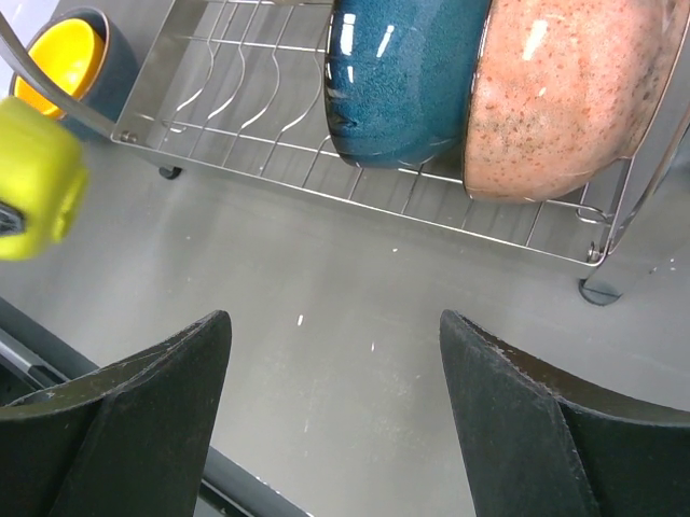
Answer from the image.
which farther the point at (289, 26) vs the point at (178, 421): the point at (289, 26)
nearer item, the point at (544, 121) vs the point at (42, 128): the point at (544, 121)
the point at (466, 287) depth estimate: 28.6 centimetres
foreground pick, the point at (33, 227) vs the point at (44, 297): the point at (33, 227)
